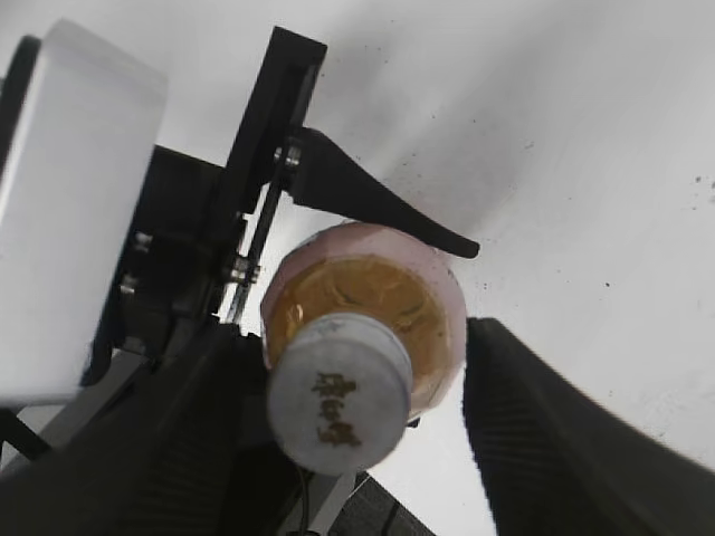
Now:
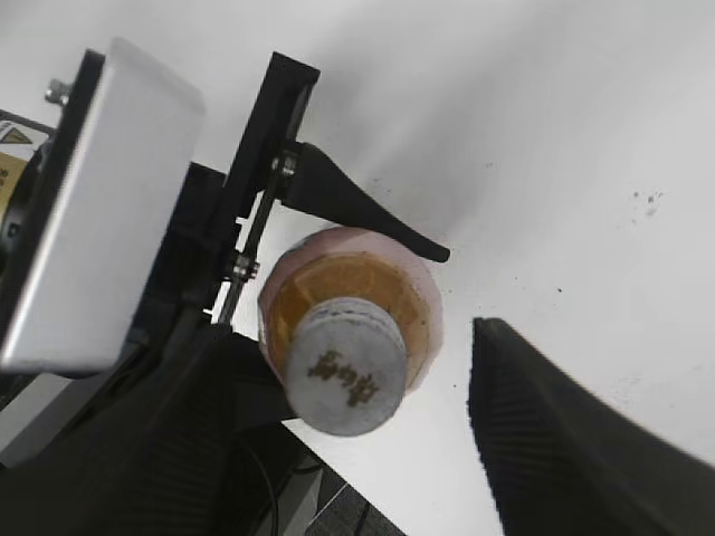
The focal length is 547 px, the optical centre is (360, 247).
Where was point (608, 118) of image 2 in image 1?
[664, 90]
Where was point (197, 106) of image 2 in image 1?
[157, 96]
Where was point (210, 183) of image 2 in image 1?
[203, 178]
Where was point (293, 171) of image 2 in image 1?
[297, 161]
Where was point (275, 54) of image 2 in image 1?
[276, 29]
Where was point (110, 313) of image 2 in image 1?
[62, 339]
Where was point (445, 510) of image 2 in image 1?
[480, 514]
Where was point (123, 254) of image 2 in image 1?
[73, 272]
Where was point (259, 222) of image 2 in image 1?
[265, 218]
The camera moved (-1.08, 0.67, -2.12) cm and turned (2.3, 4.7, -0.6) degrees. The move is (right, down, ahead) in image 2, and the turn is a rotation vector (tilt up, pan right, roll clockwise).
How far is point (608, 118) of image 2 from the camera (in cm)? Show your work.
In image 1: (664, 90)
Lens distortion: small
Corrected for the turn = (664, 90) rotated by (-2.3, -4.7, 0.6) degrees = (606, 122)
Parallax in y = 122 - 118 = 4 px, too small to triangulate
Depth ≈ 33.0 cm
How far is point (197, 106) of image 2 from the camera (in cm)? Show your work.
In image 1: (157, 96)
Lens distortion: small
Corrected for the turn = (157, 96) rotated by (-2.3, -4.7, 0.6) degrees = (108, 112)
Parallax in x = 108 - 197 = -89 px
Pixels from centre = 108 - 360 = -252 px
Depth = (focal length * move right - pixels from centre * move ahead) / parallax = (547 * (-1.08) - (-252) * (-2.12)) / (-89) = (-590.76 - 534.24) / (-89) = -1125 / (-89) = 12.6 cm
